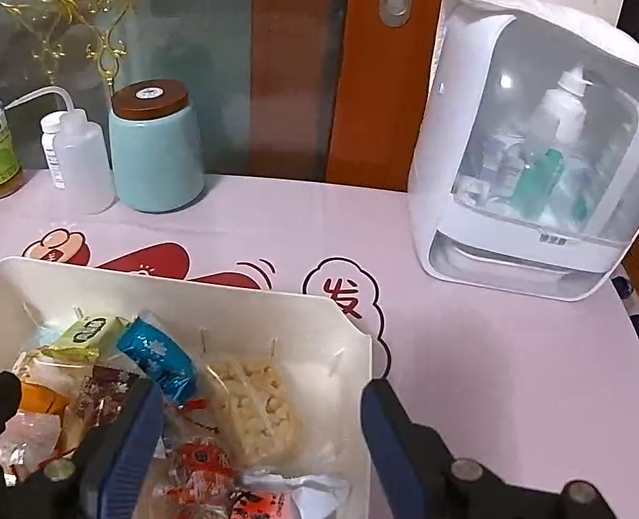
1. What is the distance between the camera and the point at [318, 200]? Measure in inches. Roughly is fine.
Approximately 21 in.
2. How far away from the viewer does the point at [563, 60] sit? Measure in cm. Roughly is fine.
Approximately 30 cm.
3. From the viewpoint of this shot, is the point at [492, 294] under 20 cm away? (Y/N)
N.
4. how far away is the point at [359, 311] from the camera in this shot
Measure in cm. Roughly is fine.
Approximately 41 cm.
